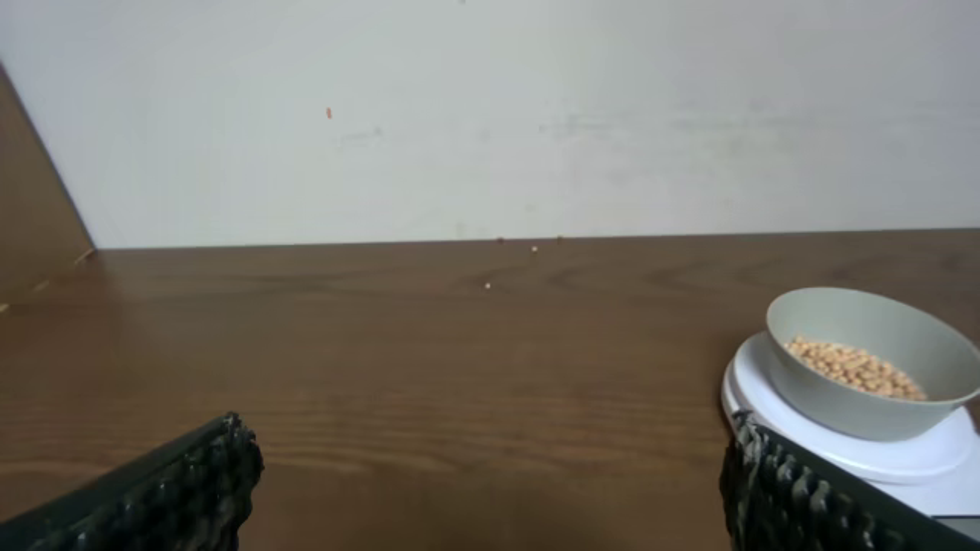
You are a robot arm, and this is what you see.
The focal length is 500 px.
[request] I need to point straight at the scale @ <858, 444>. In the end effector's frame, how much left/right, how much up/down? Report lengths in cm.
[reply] right by 22.5 cm / down by 15.4 cm
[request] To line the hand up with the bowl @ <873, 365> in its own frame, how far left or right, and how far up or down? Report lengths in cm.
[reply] right by 27.2 cm / down by 14.0 cm
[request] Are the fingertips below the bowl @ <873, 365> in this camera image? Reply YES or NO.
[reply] YES
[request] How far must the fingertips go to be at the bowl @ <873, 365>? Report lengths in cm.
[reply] 37.6 cm
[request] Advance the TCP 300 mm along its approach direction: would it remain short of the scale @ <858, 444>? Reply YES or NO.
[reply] NO
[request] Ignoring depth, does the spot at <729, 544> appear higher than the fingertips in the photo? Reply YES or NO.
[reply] NO
